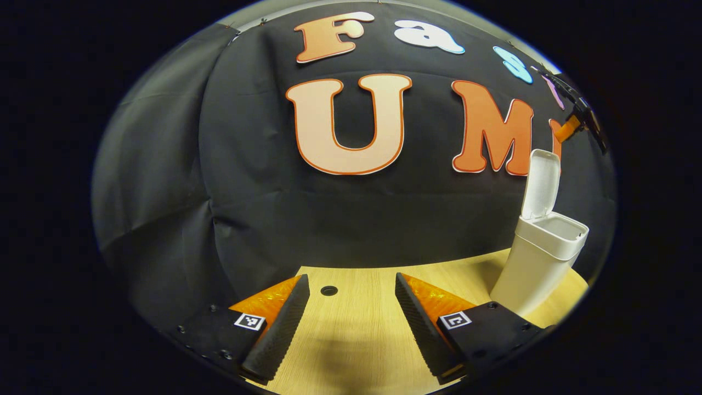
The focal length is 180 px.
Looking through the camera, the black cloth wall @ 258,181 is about 49.8 centimetres away.
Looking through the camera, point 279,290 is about 11.1 centimetres away.
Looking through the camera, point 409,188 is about 48.0 centimetres away.
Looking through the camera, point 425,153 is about 43.5 centimetres away.
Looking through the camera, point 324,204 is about 52.9 centimetres away.
